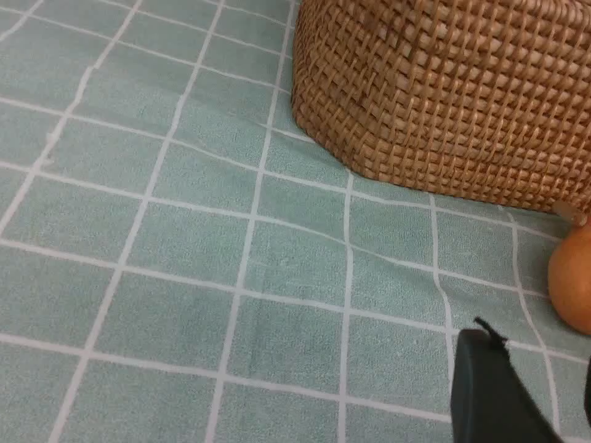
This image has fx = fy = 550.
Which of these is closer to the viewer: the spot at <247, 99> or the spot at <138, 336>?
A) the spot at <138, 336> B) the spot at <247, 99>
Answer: A) the spot at <138, 336>
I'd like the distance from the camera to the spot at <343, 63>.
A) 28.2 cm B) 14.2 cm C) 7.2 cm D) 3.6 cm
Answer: A) 28.2 cm
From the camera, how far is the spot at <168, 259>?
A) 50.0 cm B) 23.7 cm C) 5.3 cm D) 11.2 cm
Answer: B) 23.7 cm
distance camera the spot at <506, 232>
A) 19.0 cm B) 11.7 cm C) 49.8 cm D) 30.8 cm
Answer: D) 30.8 cm
